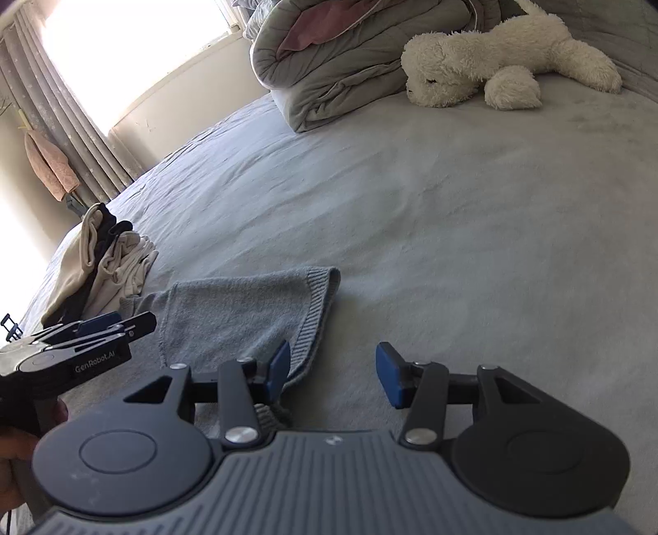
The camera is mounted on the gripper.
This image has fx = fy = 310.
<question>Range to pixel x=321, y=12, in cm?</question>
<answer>36.9cm.</answer>
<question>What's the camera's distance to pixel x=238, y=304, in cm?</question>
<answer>24.7cm.</answer>
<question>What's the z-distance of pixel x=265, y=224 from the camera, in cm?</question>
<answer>31.4cm.</answer>
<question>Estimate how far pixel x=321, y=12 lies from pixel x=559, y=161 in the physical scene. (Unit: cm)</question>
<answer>43.2cm.</answer>
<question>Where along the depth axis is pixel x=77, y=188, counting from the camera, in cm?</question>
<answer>181.9cm.</answer>
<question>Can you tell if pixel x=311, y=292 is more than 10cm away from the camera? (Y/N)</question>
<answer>Y.</answer>
